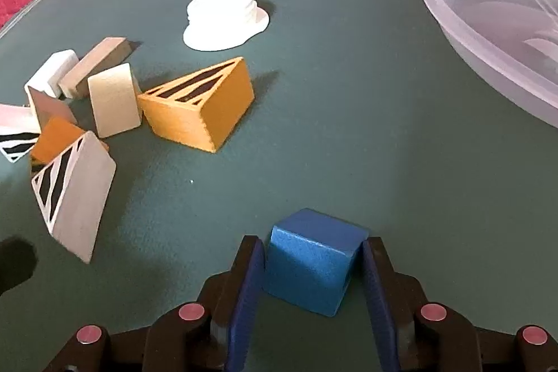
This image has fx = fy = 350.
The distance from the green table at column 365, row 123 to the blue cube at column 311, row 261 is 8.5 cm.
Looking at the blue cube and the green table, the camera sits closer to the blue cube.
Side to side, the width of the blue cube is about 3.1 cm.
